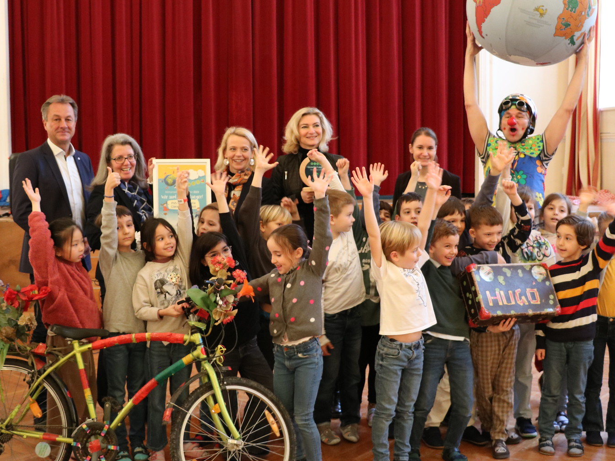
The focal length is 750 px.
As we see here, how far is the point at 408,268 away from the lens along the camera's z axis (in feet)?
9.57

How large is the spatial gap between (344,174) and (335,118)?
3.57 meters

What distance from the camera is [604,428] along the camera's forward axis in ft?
11.1

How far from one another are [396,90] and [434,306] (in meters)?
4.31

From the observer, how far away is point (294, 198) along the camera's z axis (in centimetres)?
368

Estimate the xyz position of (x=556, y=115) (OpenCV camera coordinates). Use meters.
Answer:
(1.17, -0.54, 3.51)

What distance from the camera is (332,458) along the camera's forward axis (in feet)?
10.3

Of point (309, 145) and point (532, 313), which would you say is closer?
point (532, 313)

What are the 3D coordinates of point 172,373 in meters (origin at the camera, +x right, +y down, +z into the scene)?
(-0.50, 0.53, 2.76)

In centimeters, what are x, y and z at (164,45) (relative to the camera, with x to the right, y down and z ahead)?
(-131, -170, 681)

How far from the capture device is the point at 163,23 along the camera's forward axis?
22.3 ft

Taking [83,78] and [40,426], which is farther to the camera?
[83,78]

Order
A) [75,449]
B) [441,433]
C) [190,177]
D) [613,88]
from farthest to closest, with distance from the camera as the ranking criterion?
[613,88]
[190,177]
[441,433]
[75,449]

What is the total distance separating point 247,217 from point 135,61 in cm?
401

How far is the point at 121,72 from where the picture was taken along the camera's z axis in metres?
6.72

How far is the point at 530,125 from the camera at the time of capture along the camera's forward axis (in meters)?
3.59

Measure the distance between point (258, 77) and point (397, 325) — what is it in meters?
4.54

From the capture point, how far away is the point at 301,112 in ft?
12.1

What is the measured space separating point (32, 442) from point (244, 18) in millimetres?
4893

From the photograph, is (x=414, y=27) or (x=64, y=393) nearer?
(x=64, y=393)

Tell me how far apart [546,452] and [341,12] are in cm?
488

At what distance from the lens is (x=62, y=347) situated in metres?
2.82

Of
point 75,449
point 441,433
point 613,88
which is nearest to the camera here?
point 75,449
